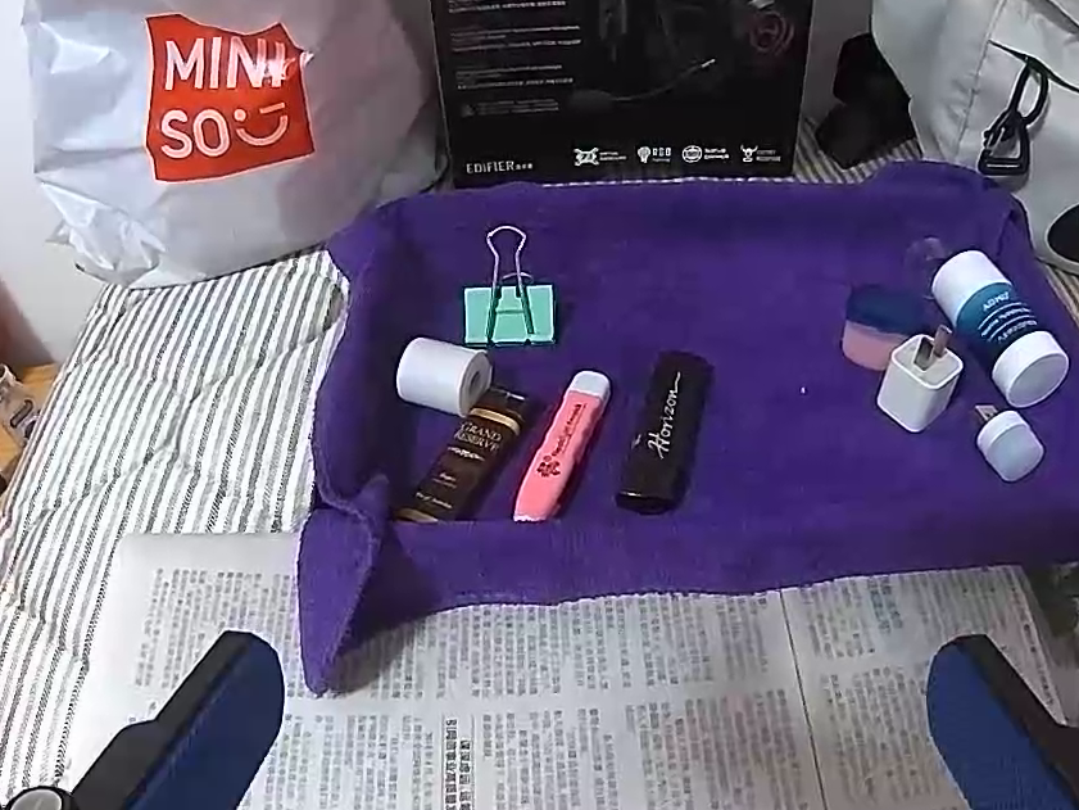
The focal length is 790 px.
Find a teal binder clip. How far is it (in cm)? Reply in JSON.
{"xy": [507, 306], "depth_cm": 35.8}
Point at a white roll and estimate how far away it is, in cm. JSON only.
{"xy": [443, 374], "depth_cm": 31.6}
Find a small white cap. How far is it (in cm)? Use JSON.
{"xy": [1011, 444], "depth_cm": 29.4}
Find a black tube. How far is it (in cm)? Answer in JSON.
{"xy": [665, 431], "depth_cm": 31.0}
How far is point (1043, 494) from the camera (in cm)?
25.8
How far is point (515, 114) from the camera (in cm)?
42.4
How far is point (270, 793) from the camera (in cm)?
22.8
